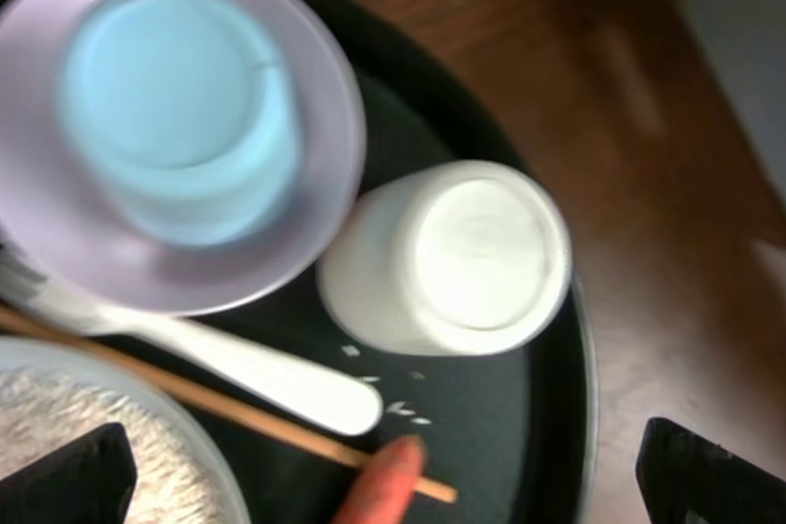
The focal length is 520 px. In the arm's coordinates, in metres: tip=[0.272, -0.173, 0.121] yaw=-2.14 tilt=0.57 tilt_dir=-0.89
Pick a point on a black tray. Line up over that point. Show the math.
Black tray: pixel (508, 405)
Spot straight below the gripper: (326, 370)
Error right in the image ≈ 0.084 m
Error up in the image ≈ -0.018 m
Image right, in the arm's axes = (cos(yaw), sin(yaw)) = (cos(-2.14), sin(-2.14)) = (-0.539, -0.842)
Image up, in the arm's axes = (-sin(yaw), cos(yaw)) = (0.842, -0.539)
Move = error right × image right + error up × image up = 0.084 × (-0.539, -0.842) + (-0.018) × (0.842, -0.539) = (-0.060, -0.061) m
Goal = tip + move = (0.272, -0.173) + (-0.060, -0.061) = (0.212, -0.234) m
Length of the move = √((-0.060)² + (-0.061)²) = 0.086 m
Lined up before moving (within 0.02 m)? 0.086 ≥ 0.02, so no
